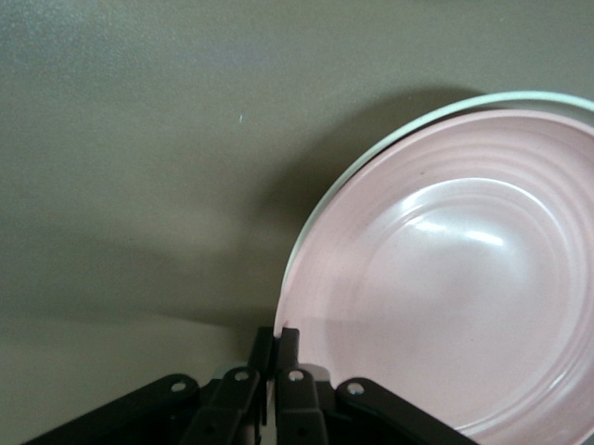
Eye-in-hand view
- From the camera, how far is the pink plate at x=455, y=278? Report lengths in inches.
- Roughly 7.1 in.
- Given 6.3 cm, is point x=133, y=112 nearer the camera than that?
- Nope.
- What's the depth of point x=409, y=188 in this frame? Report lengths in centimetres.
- Roughly 15.9 cm.
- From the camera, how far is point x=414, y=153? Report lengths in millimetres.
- Roughly 150 mm.
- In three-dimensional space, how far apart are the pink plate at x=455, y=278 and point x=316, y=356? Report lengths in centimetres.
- Roughly 7.9 cm.
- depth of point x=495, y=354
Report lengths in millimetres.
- Roughly 194 mm.
